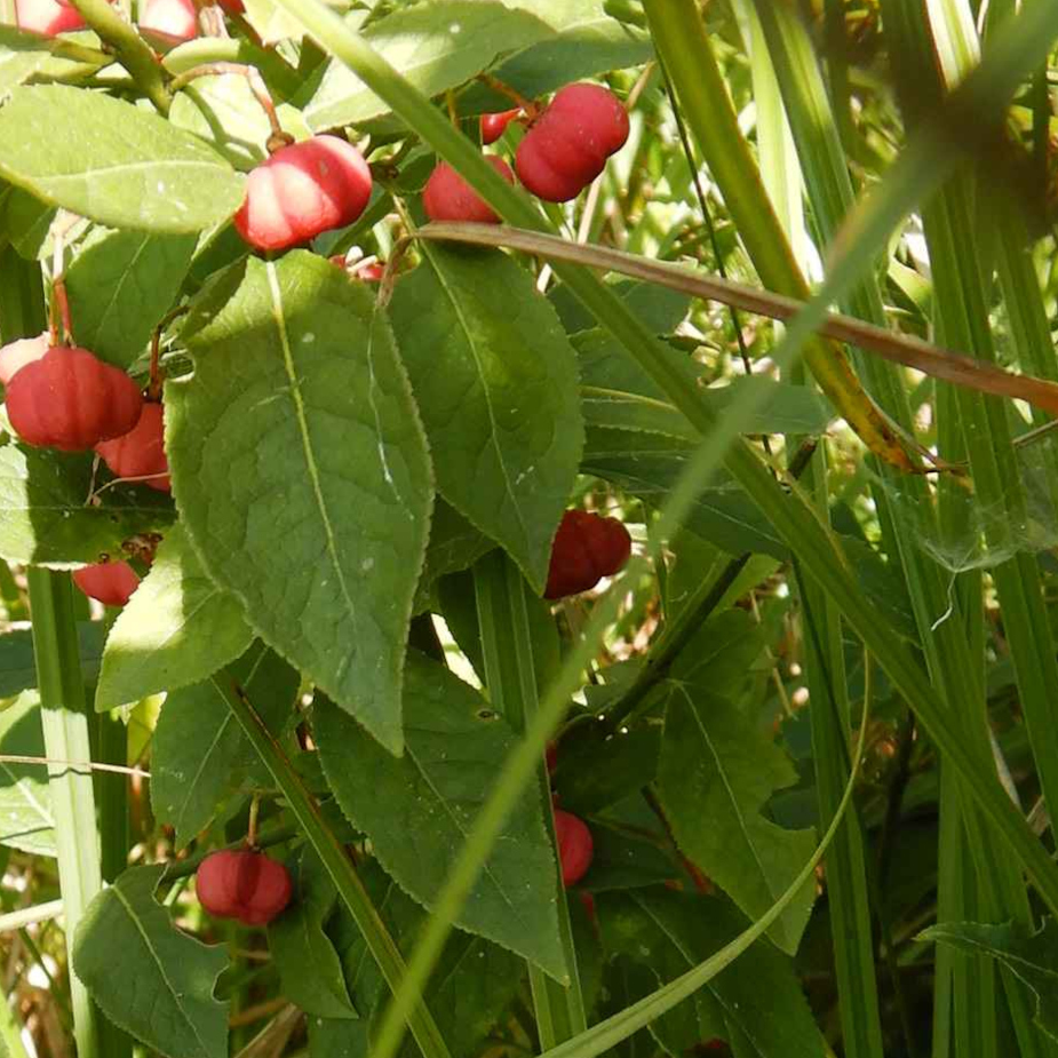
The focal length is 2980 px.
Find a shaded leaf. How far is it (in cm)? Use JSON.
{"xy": [304, 477], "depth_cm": 29.5}
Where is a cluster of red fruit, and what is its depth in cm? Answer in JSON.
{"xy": [540, 151], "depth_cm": 32.0}
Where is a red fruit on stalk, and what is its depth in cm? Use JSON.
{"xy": [71, 400], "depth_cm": 31.3}
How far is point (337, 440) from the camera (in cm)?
29.6
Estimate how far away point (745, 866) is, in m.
0.35
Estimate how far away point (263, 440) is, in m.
0.30
